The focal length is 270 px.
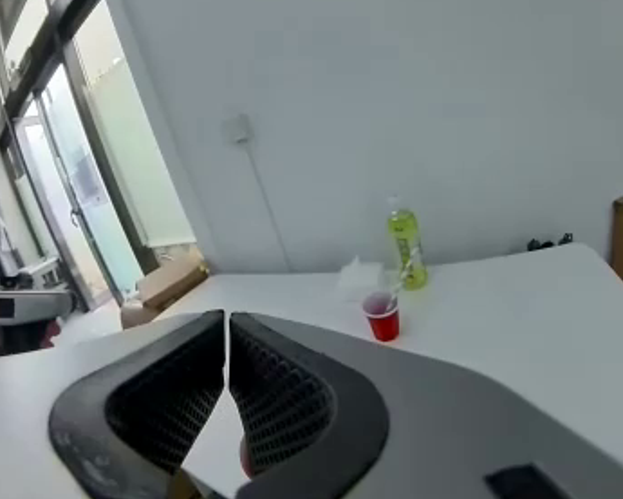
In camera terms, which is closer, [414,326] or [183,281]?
[414,326]

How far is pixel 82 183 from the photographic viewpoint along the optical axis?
161.3 cm

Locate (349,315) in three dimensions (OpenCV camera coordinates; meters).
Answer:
(0.087, 0.148, 0.651)

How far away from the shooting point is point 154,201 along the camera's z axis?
1464mm

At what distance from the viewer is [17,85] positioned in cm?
122.3

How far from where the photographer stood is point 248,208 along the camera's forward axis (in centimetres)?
93.3

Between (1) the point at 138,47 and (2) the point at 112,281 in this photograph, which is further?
(2) the point at 112,281

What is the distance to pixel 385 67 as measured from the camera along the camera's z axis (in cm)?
61.3

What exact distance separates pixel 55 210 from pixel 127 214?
1442 mm

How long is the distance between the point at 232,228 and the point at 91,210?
163.7 cm

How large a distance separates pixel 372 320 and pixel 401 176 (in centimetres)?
40.8

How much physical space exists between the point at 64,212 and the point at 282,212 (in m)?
2.494

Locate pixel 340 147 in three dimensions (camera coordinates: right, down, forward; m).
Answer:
(0.091, -0.281, 0.750)

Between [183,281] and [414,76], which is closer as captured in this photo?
[414,76]

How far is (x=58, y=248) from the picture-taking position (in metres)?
2.108

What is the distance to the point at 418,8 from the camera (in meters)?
0.518

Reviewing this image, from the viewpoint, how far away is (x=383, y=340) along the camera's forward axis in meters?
0.551
